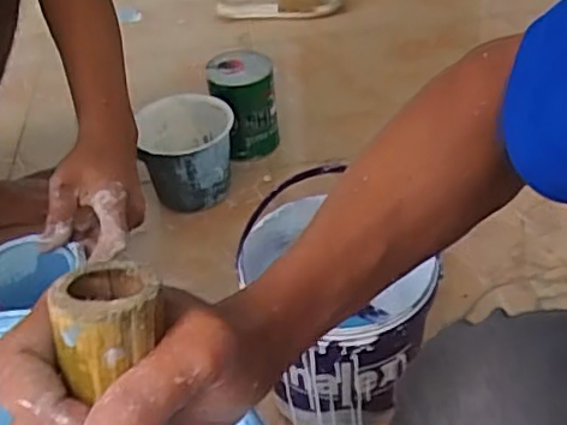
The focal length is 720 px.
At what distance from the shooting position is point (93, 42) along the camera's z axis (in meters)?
0.738

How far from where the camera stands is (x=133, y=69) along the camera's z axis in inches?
51.23

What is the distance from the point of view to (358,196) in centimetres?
36.3

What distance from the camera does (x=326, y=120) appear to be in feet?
3.883

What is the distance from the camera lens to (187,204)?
100.8 centimetres

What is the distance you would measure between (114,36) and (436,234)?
0.492m

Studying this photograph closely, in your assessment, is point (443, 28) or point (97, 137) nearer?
point (97, 137)

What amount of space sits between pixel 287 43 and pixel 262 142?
369 millimetres

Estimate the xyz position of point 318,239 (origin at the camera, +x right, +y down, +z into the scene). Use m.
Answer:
(0.017, 0.013, 0.344)

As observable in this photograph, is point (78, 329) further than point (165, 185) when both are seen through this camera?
No

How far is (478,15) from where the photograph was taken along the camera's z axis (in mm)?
1521

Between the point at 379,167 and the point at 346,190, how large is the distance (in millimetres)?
21

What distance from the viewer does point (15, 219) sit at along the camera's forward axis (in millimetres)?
1022

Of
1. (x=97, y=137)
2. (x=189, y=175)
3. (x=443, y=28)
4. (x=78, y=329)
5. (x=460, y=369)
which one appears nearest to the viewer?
(x=78, y=329)

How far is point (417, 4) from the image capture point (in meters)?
1.550

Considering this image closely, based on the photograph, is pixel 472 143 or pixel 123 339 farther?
pixel 472 143

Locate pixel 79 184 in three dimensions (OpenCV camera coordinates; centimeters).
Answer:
(-18.1, -2.6, 64.9)

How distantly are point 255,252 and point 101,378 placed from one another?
47.9 cm

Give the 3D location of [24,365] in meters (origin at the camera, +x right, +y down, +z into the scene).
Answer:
(-0.084, 0.050, 0.239)

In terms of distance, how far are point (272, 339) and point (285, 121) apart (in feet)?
2.949

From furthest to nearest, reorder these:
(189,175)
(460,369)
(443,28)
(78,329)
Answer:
(443,28), (189,175), (460,369), (78,329)

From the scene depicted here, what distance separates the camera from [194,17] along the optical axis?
1.467 meters

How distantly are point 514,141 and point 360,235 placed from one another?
91 mm
